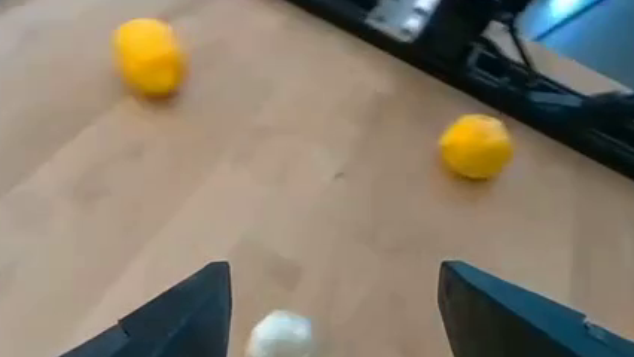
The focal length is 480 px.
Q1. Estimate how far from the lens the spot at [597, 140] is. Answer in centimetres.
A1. It's about 49.2 centimetres away.

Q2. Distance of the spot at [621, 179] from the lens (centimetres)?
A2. Roughly 49.0 centimetres from the viewpoint.

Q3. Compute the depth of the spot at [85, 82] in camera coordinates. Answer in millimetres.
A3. Somewhere near 373 millimetres.

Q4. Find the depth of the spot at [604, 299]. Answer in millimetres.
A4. That's 381 millimetres.

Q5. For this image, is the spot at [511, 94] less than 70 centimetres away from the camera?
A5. Yep.

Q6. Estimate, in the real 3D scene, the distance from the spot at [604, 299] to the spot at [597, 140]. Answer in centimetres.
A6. I'd say 18.0 centimetres.

